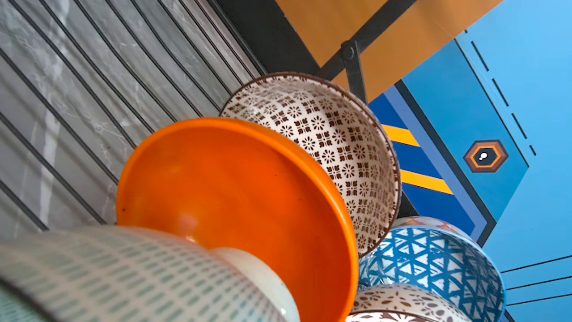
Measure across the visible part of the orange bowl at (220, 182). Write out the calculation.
True span: about 9.9 cm
Edge pixels: (143, 141), (356, 284)
Span in pixels = sqrt((356 - 143)^2 + (284 - 141)^2) = 257 px
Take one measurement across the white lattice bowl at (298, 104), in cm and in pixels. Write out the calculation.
True span: about 10.0 cm
Edge pixels: (261, 77), (396, 215)
Span in pixels = sqrt((396 - 261)^2 + (215 - 77)^2) = 193 px
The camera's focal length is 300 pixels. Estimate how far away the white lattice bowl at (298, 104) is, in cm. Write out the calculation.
Distance from the camera = focal length * true span / span in pixels = 300 * 10.0 / 193 = 15.5 cm
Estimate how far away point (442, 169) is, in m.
0.403
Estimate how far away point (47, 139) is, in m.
0.158
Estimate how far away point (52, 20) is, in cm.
18.0
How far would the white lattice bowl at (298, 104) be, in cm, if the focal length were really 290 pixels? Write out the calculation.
Distance from the camera = focal length * true span / span in pixels = 290 * 10.0 / 193 = 15.0 cm
